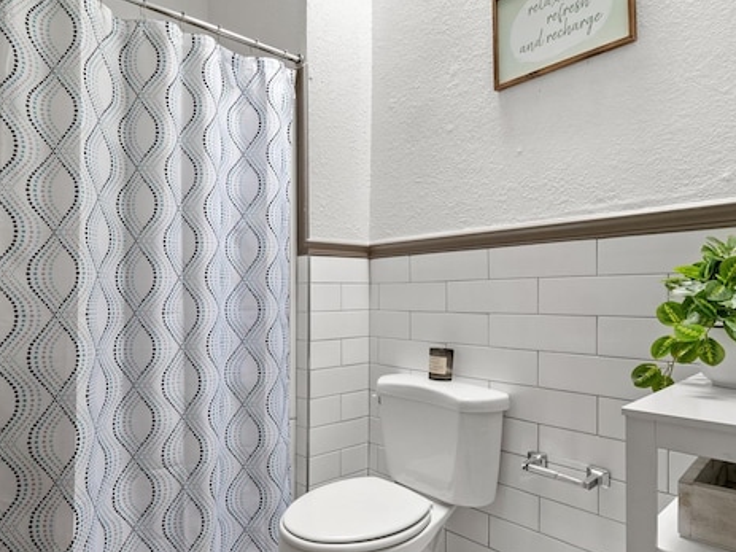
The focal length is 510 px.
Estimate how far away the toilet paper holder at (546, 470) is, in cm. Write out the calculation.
Edges: (523, 461), (610, 484)
Physical span ~ 22.8 cm
Span in pixels = sqrt((610 - 523)**2 + (484 - 461)**2) = 90 px
Depth = focal length * physical span / span in pixels = 510 * 22.8 / 90 = 129.2 cm
